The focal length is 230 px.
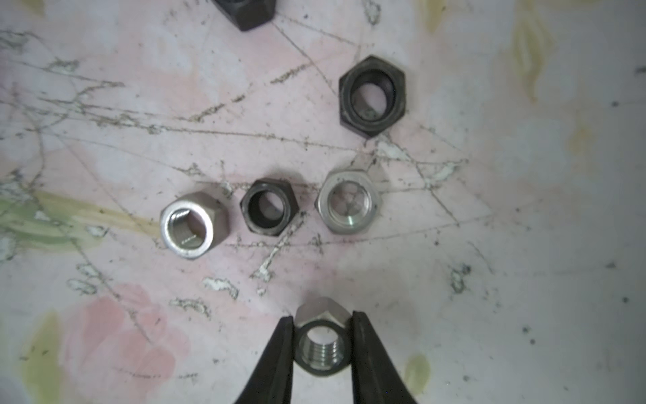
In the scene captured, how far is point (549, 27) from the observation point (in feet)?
0.278

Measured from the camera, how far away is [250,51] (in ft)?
0.302

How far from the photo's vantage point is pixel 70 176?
0.104m

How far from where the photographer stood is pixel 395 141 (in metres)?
0.094

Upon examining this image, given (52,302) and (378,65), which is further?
(52,302)

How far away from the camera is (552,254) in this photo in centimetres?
9.6

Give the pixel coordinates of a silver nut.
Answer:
(321, 344)

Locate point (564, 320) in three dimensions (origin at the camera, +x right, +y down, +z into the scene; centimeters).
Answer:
(10.9, 5.0, 10.0)

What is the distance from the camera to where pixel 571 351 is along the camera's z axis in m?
0.102

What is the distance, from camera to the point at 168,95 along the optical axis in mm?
96

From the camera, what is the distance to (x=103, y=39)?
0.095 metres

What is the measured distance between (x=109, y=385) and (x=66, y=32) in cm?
15.9

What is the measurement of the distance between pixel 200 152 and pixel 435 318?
0.415 feet

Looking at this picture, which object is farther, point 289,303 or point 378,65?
point 289,303

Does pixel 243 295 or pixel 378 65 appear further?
pixel 243 295

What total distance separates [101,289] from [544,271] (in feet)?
0.676

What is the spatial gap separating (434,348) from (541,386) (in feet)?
0.171

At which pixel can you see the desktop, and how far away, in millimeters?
[524, 209], 94 millimeters

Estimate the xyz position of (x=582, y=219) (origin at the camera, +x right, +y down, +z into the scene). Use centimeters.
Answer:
(10.9, 0.8, 9.4)
